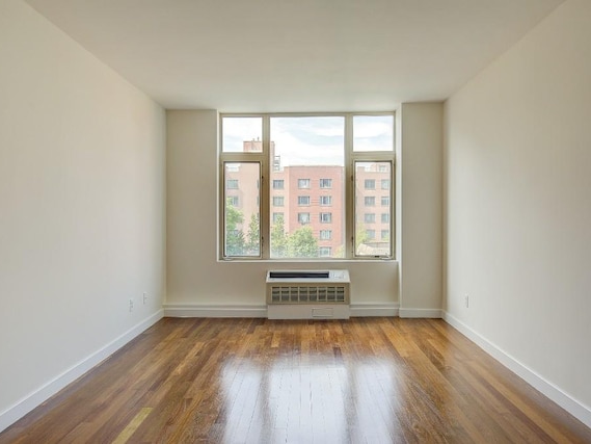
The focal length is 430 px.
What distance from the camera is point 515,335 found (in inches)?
131

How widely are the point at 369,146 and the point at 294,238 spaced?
1495 millimetres

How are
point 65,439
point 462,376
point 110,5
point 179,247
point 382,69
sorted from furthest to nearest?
point 179,247, point 382,69, point 462,376, point 110,5, point 65,439

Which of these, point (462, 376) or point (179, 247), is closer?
point (462, 376)

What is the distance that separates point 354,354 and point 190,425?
172 centimetres

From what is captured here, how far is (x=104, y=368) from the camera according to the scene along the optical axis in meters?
3.42

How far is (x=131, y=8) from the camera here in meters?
2.75

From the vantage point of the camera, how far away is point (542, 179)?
295cm

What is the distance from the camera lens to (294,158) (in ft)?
17.9

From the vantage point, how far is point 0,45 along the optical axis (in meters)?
2.44

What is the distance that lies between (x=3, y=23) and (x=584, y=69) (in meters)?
3.35

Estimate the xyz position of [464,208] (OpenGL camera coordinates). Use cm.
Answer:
(171, 14, -439)

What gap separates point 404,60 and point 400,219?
2009 mm

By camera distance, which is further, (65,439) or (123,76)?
(123,76)

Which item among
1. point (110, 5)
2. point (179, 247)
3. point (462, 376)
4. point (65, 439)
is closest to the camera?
point (65, 439)

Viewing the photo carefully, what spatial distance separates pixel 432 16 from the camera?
2867 millimetres

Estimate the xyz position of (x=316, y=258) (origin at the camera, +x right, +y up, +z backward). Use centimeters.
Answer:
(26, -46, -542)

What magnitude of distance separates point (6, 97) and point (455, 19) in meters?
2.85

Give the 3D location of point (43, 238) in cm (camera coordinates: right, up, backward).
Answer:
(-165, -11, -282)

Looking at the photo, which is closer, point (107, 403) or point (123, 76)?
point (107, 403)

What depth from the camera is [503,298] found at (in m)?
3.54

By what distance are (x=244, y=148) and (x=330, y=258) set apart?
1.76 metres

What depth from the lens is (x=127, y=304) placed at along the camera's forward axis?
4178mm
